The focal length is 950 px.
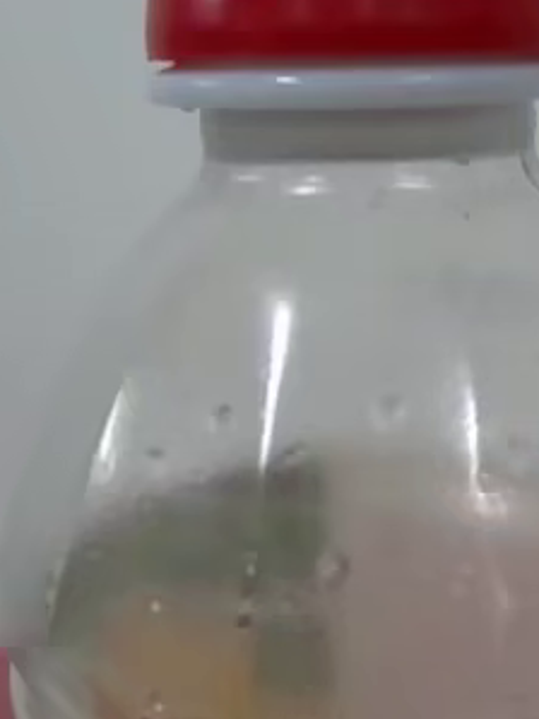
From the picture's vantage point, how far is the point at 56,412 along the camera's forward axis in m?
0.35

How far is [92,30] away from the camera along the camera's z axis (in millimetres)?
305

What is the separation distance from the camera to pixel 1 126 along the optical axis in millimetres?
328

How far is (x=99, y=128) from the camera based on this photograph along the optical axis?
312mm

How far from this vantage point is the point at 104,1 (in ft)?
0.99

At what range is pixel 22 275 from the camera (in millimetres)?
340

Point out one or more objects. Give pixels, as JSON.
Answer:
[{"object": "bottle", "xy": [381, 638]}]

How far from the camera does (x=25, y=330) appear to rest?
1.135 ft

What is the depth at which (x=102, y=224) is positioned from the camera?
0.32 meters
